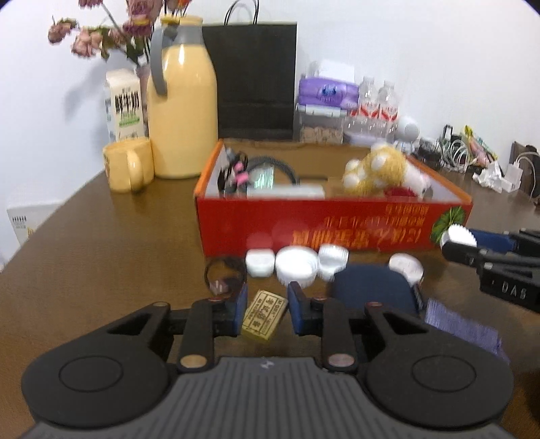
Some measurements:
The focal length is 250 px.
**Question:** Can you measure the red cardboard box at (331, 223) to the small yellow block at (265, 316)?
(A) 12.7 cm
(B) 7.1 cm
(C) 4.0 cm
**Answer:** (A) 12.7 cm

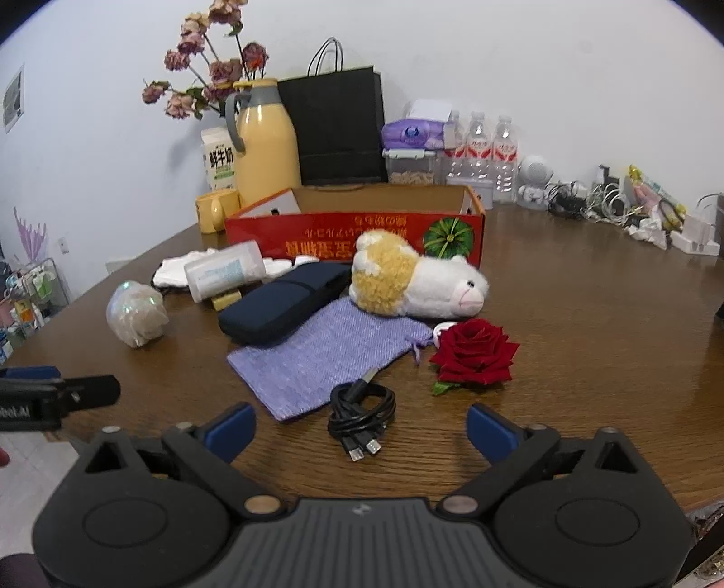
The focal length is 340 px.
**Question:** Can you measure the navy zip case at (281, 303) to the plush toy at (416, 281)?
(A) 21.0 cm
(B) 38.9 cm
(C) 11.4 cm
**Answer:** (C) 11.4 cm

